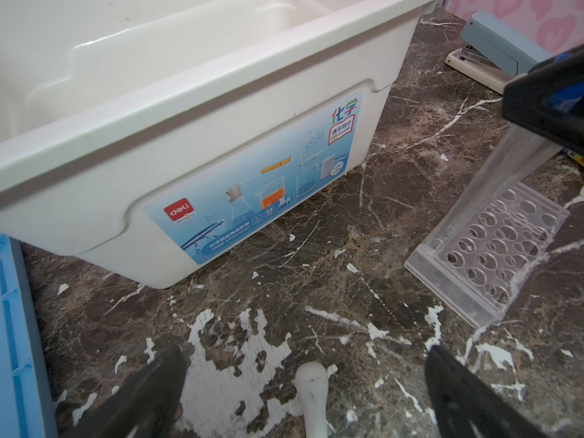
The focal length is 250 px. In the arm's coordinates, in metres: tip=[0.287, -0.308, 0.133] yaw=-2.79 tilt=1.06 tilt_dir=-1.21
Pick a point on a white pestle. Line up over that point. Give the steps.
White pestle: pixel (312, 398)
Where the gripper would land: (303, 377)
Gap right in the picture ≈ 0.005 m
Gap up in the picture ≈ -0.012 m
Picture right, in the arm's axes = (cos(yaw), sin(yaw)) = (cos(-2.79), sin(-2.79)) = (-0.939, -0.344)
Picture up, in the arm's axes = (-sin(yaw), cos(yaw)) = (0.344, -0.939)
Move = gap right × picture right + gap up × picture up = 0.005 × (-0.939, -0.344) + (-0.012) × (0.344, -0.939) = (-0.009, 0.010) m
New position = tip + move = (0.287, -0.308) + (-0.009, 0.010) = (0.278, -0.298) m
Distance to move = √((-0.009)² + 0.010²) = 0.013 m
Lined up before the move (within 0.02 m)? 0.013 < 0.02, so yes
